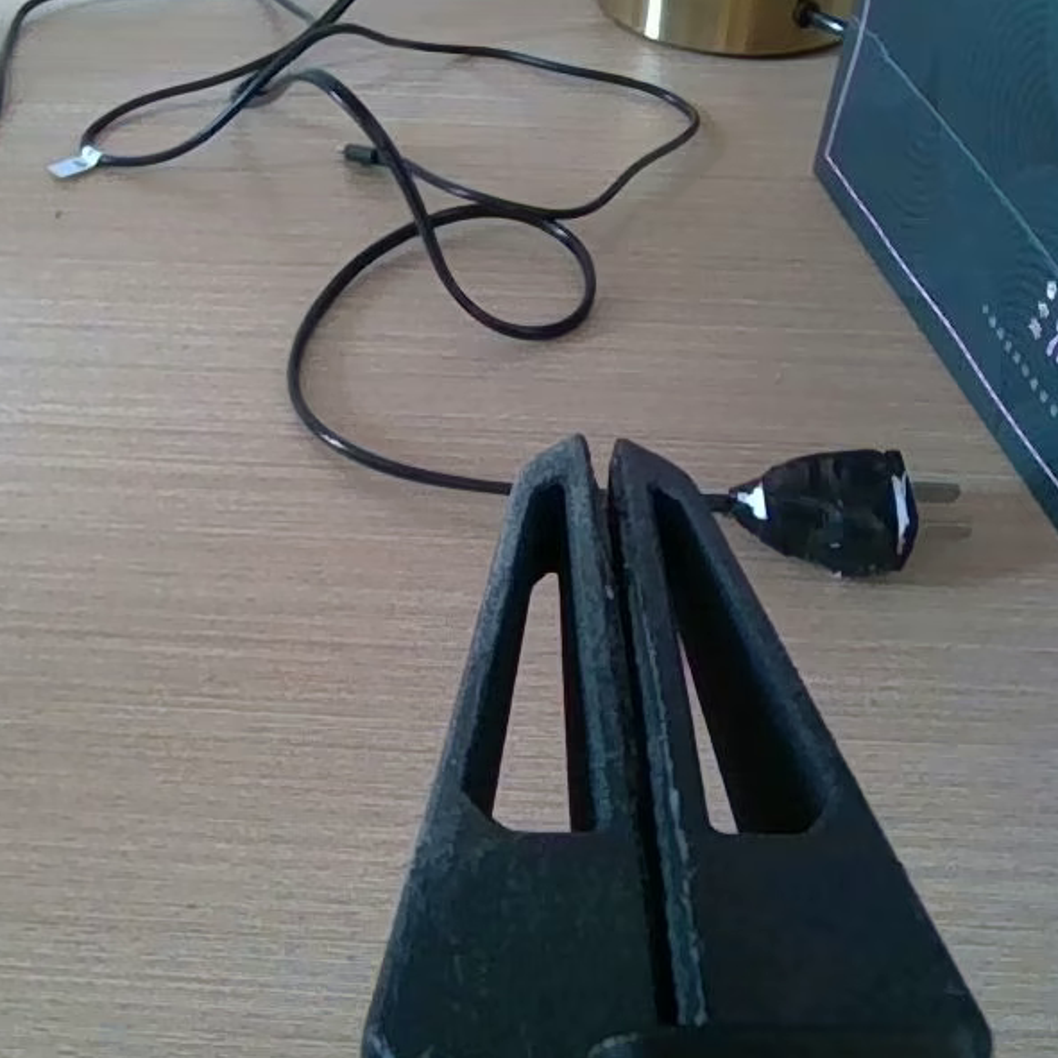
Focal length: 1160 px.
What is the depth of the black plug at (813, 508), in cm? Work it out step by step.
Real size ≈ 2.9 cm
Endpoints: (809, 453), (818, 567)
Apparent size = √((818 − 809)² + (567 − 453)²) = 114 px
Distance from the camera = focal length × real size / apparent size = 1160 × 2.9 / 114 = 29.5 cm
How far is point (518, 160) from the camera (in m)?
0.431
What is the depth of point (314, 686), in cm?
27.3
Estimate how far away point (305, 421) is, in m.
0.328
